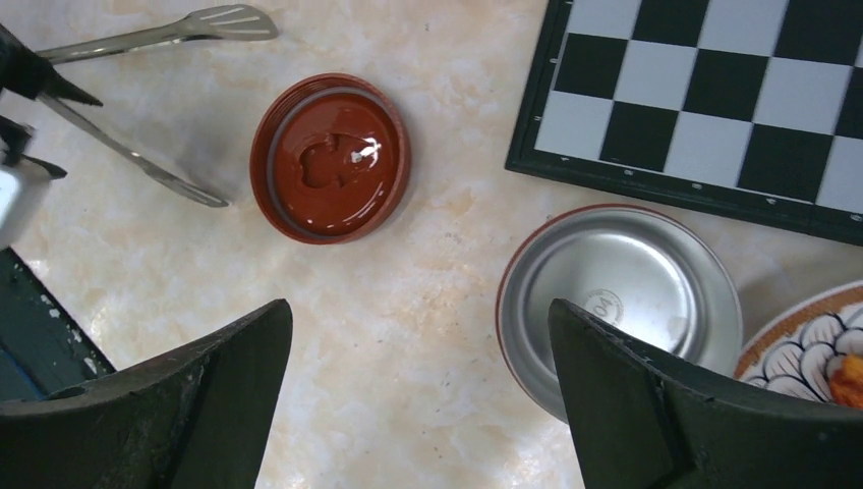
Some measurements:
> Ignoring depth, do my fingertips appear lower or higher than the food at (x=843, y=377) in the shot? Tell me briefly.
In the shot, the fingertips appear higher than the food at (x=843, y=377).
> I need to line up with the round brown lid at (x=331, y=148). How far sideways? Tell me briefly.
From here, 6.6 cm left.
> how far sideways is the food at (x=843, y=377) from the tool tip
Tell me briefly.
20.4 cm right, more or less.
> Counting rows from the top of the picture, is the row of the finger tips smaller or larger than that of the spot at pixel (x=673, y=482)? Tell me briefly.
The row number is smaller for the finger tips.
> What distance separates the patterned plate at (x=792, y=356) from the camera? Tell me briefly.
Approximately 22.2 cm.
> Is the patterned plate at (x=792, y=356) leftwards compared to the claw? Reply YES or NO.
NO
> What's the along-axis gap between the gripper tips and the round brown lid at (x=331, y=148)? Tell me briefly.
17.2 cm more.
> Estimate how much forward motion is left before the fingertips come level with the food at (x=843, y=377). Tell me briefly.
0.7 cm in the pointing direction.
